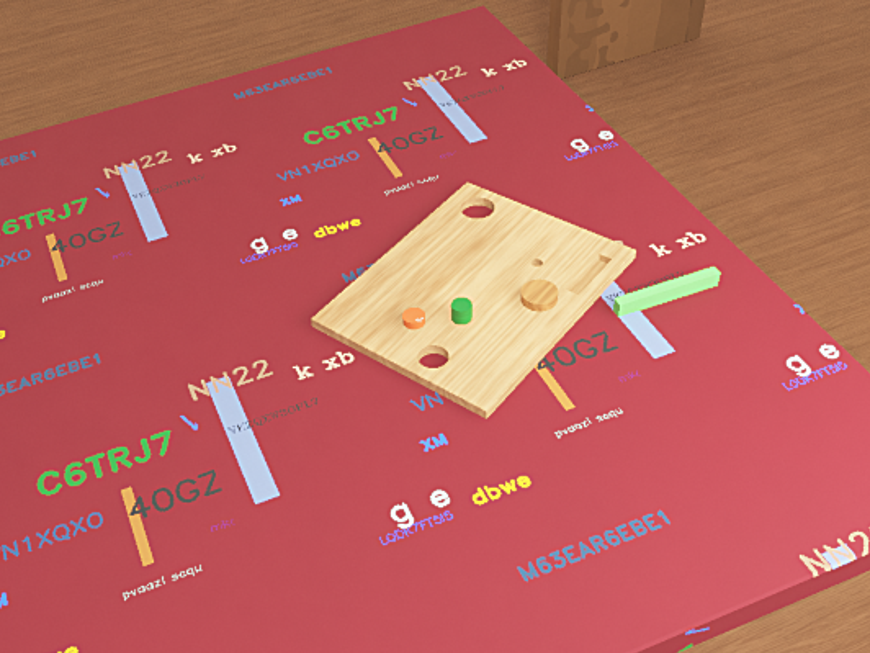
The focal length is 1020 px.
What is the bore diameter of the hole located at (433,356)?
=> About 1 inch.
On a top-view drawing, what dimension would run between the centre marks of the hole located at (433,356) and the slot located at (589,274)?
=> About 6 inches.
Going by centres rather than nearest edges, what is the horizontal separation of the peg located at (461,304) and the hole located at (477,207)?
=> About 5 inches.
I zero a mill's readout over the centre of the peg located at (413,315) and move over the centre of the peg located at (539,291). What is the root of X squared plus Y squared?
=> About 4 inches.
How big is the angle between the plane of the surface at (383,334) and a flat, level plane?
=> About 0 degrees.
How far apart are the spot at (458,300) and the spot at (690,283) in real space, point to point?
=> About 7 inches.
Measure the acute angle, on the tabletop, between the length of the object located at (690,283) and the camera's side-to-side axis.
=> About 23 degrees.
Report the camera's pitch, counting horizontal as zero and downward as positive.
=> About 44 degrees.
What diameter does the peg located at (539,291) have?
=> About 1 inch.
